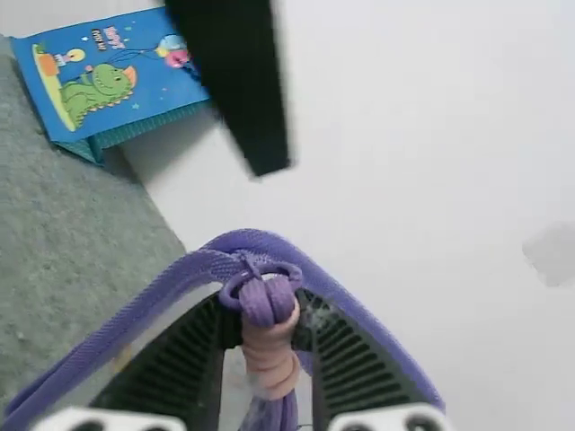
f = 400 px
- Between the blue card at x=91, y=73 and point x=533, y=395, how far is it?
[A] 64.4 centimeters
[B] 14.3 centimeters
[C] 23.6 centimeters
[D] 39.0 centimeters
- A
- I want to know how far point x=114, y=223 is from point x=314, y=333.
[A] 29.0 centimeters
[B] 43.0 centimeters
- B
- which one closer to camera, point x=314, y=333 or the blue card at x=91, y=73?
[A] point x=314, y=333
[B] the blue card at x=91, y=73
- A
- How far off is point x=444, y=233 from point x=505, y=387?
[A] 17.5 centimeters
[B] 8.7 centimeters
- A
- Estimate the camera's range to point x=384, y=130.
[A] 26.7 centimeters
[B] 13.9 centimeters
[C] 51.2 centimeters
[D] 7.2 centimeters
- C
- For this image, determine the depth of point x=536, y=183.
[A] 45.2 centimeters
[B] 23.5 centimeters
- A
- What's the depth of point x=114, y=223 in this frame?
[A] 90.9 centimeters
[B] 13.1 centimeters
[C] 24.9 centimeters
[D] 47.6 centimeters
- D
